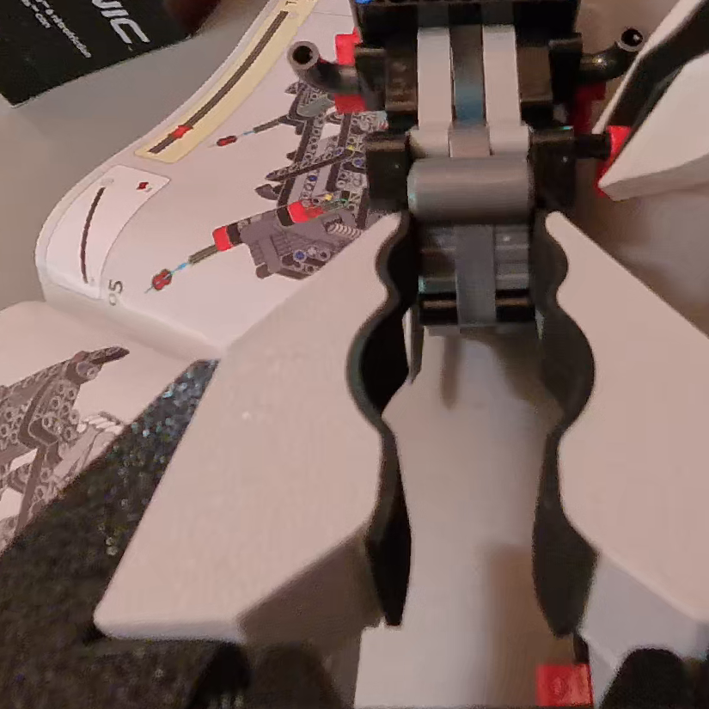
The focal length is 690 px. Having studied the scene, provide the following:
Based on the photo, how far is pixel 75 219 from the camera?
262 mm

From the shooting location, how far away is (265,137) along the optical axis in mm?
271

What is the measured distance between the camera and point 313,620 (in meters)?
0.071

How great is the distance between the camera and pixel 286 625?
0.069 metres

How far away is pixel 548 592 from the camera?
7.7 cm

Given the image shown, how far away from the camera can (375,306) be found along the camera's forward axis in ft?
0.350

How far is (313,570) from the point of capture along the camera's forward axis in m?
0.072

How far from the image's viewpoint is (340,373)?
0.095 meters

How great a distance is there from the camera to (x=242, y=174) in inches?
10.18

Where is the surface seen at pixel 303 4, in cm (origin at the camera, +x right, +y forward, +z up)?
(-2.1, 30.9, 15.9)
